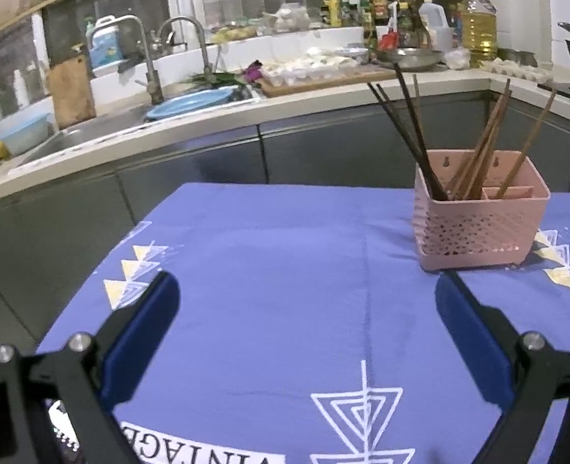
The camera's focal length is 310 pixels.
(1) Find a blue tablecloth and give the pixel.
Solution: (277, 278)
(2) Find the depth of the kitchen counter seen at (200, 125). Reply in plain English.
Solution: About 67.2 cm.
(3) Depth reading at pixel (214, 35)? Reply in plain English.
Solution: The camera is 99.4 cm from pixel (214, 35).
